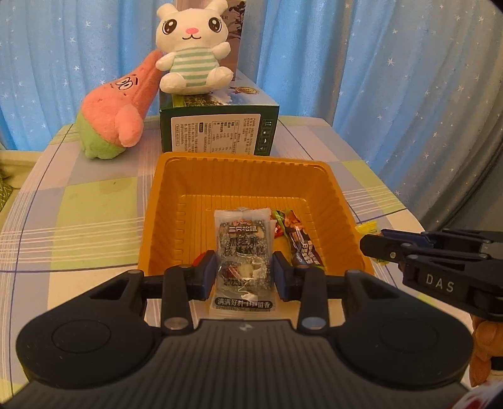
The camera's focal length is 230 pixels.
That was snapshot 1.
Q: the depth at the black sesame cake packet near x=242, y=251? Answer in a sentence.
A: In this image, the depth of the black sesame cake packet near x=242, y=251 is roughly 5.8 inches.
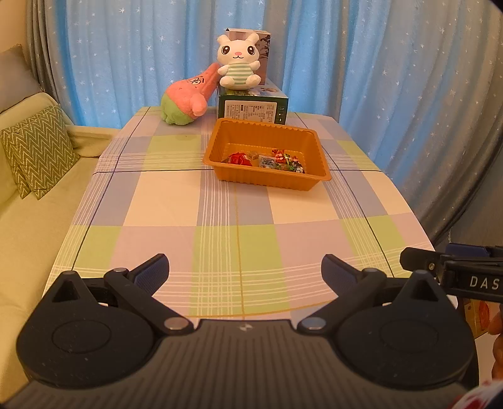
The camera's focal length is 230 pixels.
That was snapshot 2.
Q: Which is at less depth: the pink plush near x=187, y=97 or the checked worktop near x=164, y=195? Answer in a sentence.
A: When the pink plush near x=187, y=97 and the checked worktop near x=164, y=195 are compared by distance to the camera, the closer is the checked worktop.
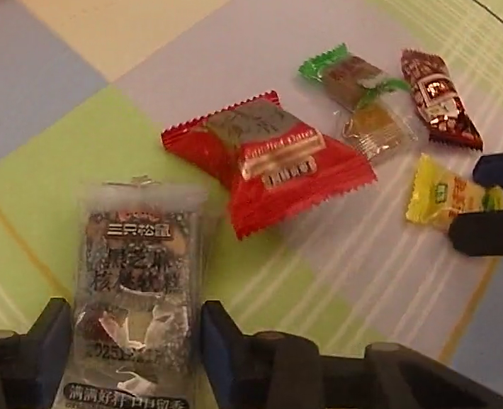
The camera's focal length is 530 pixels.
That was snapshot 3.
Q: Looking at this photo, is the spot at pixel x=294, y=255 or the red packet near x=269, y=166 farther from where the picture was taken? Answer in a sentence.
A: Checking the spot at pixel x=294, y=255 against the red packet near x=269, y=166, the farther from the camera turns out to be the spot at pixel x=294, y=255.
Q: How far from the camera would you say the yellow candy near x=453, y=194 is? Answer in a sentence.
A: Seen from the camera, the yellow candy near x=453, y=194 lies at a depth of 8.2 inches.
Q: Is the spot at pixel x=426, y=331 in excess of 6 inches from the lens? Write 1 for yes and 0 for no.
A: 1
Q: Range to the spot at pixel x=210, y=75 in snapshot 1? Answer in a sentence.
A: The spot at pixel x=210, y=75 in snapshot 1 is at a depth of 13.1 inches.
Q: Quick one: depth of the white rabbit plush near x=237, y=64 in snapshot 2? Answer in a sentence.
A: The camera sees the white rabbit plush near x=237, y=64 in snapshot 2 at a depth of 23.3 inches.
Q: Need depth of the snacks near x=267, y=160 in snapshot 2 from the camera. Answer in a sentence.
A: The snacks near x=267, y=160 in snapshot 2 is at a depth of 22.1 inches.
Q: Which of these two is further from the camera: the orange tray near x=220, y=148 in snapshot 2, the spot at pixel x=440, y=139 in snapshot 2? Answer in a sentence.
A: Of the orange tray near x=220, y=148 in snapshot 2 and the spot at pixel x=440, y=139 in snapshot 2, the camera is farther from the spot at pixel x=440, y=139 in snapshot 2.
